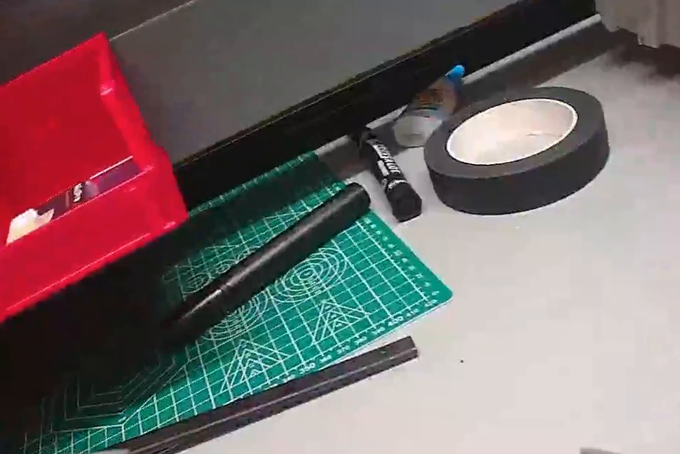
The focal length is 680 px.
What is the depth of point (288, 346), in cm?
35.7
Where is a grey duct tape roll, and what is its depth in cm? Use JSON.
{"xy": [523, 151], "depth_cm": 39.7}
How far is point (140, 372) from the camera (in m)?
0.384
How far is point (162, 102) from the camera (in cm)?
39.3
